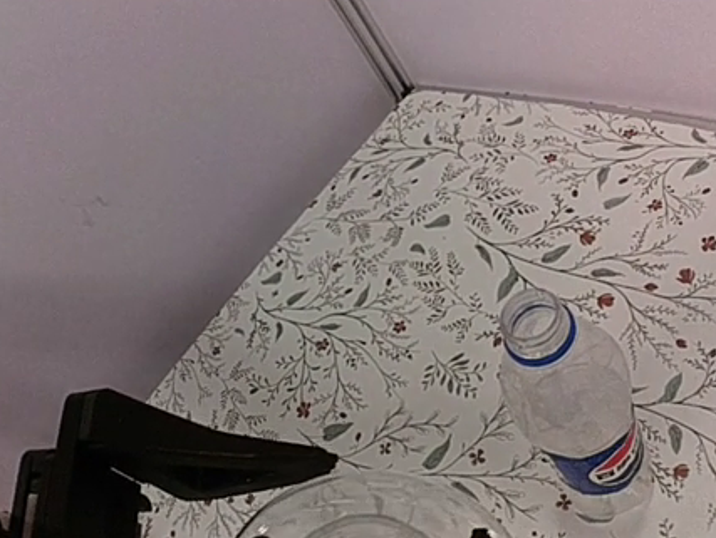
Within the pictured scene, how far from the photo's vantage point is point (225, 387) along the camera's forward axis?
25.13 inches

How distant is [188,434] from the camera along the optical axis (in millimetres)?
165

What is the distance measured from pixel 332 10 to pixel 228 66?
0.186 metres

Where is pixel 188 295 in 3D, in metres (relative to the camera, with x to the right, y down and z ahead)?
(-0.232, 0.037, 0.763)

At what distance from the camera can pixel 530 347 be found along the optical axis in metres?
0.213

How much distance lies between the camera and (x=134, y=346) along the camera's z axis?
0.728 m

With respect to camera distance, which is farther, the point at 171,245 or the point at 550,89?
the point at 171,245

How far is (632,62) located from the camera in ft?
1.770

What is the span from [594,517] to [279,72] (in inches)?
25.95

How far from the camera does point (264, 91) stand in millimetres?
749

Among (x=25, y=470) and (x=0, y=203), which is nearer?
(x=25, y=470)

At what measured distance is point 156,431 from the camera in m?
0.166

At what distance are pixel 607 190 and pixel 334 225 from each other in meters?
0.337

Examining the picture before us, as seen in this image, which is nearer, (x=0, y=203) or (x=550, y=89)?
(x=0, y=203)

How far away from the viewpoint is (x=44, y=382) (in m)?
0.657

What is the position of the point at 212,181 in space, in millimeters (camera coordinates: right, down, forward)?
(-194, -116, 741)

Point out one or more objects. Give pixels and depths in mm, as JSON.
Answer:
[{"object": "labelled bottle", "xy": [570, 396], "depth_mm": 225}]

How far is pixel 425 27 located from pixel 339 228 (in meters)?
0.302
